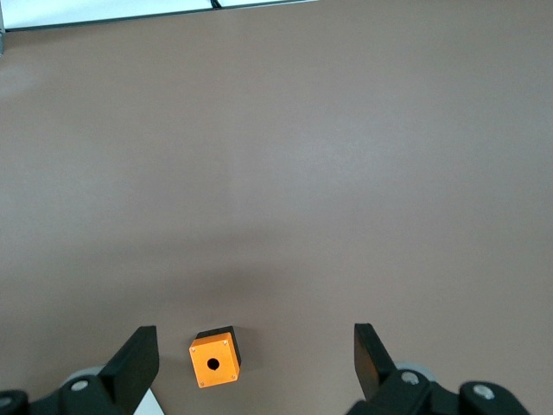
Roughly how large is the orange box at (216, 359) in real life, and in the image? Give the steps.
Actual span ~ 9.5 cm
Edges: (209, 331), (222, 383)
Span in the image = sqrt((222 - 209)**2 + (383 - 331)**2) = 54 px
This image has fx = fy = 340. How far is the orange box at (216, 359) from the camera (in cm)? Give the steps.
Distance = focal length * actual span / span in the image = 340 * 9.5 / 54 = 59.8 cm
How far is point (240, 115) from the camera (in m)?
0.626
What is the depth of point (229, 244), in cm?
64.4
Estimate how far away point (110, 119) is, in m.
0.633
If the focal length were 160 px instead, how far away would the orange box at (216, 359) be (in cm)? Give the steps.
Distance = focal length * actual span / span in the image = 160 * 9.5 / 54 = 28.1 cm
